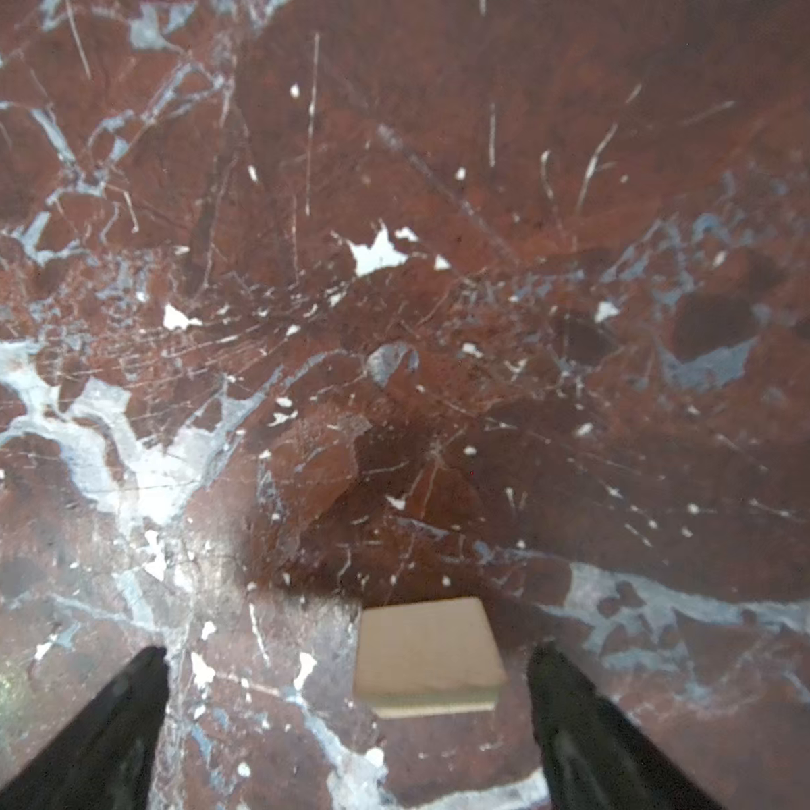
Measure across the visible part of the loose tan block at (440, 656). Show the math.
Actual size ≈ 3.0 cm
Edge pixels: (355, 664), (499, 652)
Size in pixels = √((499 − 355)² + (664 − 652)²) = 144 px
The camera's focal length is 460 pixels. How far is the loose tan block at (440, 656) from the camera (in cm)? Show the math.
Depth = focal length × actual size / size in pixels = 460 × 3.0 / 144 = 9.6 cm
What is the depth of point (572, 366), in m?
0.103
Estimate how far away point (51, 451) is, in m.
0.120
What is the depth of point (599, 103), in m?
0.096
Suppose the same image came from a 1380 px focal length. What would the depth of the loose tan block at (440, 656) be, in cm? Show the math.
Depth = focal length × actual size / size in pixels = 1380 × 3.0 / 144 = 28.8 cm
